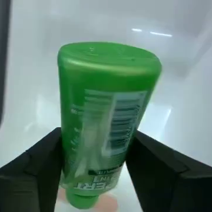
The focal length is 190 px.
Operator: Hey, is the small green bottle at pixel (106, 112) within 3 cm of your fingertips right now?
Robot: no
